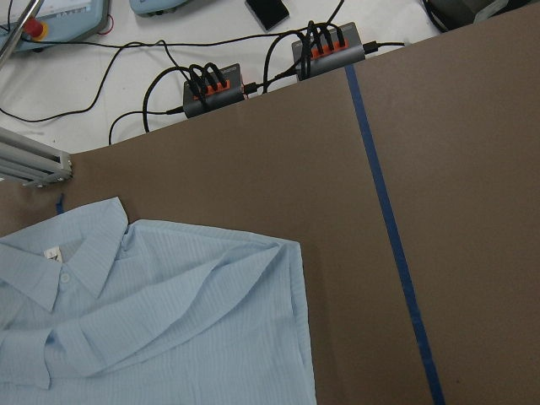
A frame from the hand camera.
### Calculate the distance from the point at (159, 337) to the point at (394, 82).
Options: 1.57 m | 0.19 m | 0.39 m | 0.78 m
0.39 m

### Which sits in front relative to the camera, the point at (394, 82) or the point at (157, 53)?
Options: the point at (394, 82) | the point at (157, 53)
the point at (394, 82)

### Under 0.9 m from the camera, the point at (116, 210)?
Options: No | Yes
Yes

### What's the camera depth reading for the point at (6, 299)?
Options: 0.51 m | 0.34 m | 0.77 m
0.51 m

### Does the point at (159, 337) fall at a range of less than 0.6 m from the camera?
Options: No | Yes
Yes

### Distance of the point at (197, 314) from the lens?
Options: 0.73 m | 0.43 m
0.43 m

